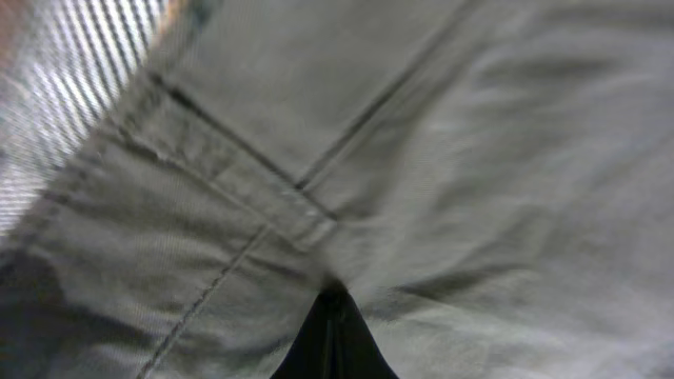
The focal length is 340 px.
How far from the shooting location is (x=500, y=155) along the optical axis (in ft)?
0.302

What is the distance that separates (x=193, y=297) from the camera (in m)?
0.089

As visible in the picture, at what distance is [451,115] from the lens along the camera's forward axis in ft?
0.279

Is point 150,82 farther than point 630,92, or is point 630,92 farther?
point 630,92

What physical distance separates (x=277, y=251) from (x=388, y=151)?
3.8cm

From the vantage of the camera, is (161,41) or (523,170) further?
(523,170)

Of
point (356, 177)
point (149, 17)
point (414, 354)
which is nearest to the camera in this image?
point (149, 17)

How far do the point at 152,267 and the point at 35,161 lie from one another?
3.3 cm

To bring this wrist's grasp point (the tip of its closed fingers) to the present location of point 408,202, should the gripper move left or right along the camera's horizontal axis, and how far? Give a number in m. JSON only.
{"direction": "right", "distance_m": 0.020}

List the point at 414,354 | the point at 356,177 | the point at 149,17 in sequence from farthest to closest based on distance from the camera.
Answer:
the point at 414,354, the point at 356,177, the point at 149,17

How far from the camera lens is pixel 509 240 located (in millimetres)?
104

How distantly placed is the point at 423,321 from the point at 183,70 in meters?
0.097

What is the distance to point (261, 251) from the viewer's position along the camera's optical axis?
88mm

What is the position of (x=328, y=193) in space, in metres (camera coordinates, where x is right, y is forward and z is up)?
(-0.003, 0.087, -0.001)

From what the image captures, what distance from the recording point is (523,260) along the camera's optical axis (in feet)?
0.355

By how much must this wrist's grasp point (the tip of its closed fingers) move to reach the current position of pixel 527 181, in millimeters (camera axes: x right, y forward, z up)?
(55, 2, 36)

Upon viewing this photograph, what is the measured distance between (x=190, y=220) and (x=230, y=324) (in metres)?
0.034

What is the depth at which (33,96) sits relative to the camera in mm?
64

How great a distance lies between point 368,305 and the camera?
102 mm

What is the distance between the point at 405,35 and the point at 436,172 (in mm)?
35

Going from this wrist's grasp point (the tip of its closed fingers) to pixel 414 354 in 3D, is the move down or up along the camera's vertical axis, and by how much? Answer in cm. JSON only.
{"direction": "down", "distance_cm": 2.2}

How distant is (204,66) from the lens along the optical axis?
0.068m

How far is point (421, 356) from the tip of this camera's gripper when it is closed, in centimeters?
4.2

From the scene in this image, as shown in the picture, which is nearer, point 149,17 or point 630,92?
point 149,17

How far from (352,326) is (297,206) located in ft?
0.103

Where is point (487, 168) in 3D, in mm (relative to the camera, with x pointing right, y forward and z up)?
(40, 93, 6)

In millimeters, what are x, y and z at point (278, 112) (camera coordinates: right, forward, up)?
(-13, 76, 17)
